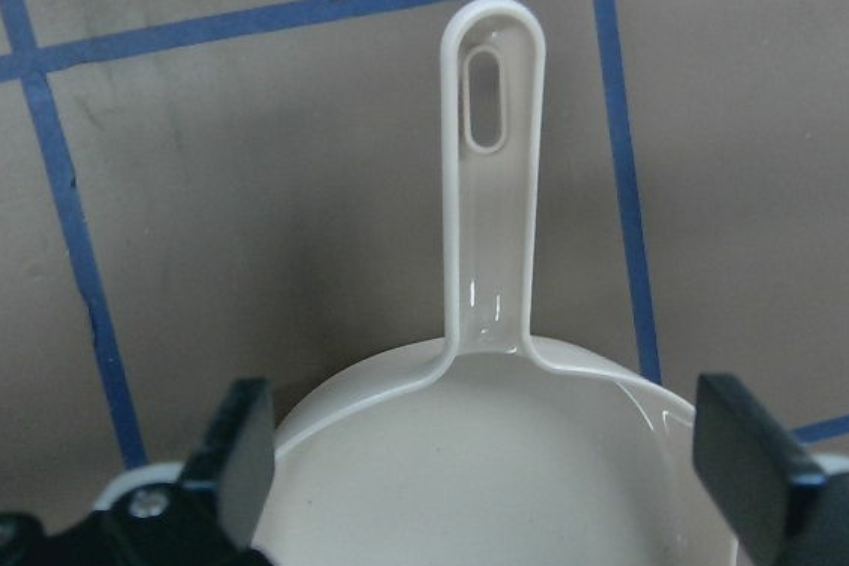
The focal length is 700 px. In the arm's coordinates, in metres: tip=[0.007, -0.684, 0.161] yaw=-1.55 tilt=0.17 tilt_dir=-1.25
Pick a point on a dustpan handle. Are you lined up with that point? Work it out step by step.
Dustpan handle: pixel (491, 47)
Where the gripper would land: (409, 244)
Error right in the image ≈ 0.037 m
Error up in the image ≈ 0.085 m
Image right, in the arm's axes = (cos(yaw), sin(yaw)) = (cos(-1.55), sin(-1.55)) = (0.021, -1.000)
Image up, in the arm's axes = (-sin(yaw), cos(yaw)) = (1.000, 0.021)
Move = error right · image right + error up · image up = 0.037 · (0.021, -1.000) + 0.085 · (1.000, 0.021) = (0.086, -0.035) m
Target = tip + move = (0.007, -0.684) + (0.086, -0.035) = (0.093, -0.719) m
Distance to move = √(0.086² + (-0.035)²) = 0.093 m
Lined up (within 0.02 m)? 0.093 ≥ 0.02, so no
